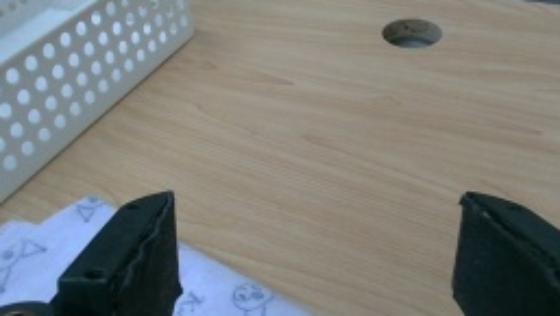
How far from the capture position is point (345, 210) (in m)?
0.273

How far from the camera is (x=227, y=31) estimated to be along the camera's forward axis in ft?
1.454

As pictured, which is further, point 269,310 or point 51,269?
point 51,269

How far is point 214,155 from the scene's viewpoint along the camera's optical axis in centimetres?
31.9

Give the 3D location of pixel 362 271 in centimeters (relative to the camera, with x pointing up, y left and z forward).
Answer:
(-5.9, -4.3, 24.2)

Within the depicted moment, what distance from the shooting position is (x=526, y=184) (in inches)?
10.84

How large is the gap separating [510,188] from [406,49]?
16.3cm

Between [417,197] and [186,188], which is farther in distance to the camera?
[186,188]

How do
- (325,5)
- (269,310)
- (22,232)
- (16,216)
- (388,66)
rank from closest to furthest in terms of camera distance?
1. (269,310)
2. (22,232)
3. (16,216)
4. (388,66)
5. (325,5)

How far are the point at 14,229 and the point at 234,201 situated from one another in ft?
0.403

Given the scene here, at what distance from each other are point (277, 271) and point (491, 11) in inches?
12.59

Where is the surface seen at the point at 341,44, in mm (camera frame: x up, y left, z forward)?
(95, -51, 407)

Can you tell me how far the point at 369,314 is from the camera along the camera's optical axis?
22.4cm

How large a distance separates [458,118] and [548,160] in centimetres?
6.2

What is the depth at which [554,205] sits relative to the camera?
262 mm

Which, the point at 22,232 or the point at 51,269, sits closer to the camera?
the point at 51,269

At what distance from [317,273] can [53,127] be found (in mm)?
207

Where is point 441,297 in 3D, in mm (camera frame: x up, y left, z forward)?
(-68, -79, 227)

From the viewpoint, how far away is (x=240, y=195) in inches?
11.40

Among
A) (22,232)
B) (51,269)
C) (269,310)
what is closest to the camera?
(269,310)

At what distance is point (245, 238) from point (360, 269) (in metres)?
0.066

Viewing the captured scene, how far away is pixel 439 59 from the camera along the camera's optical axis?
0.377m

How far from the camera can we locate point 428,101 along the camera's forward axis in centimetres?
34.0
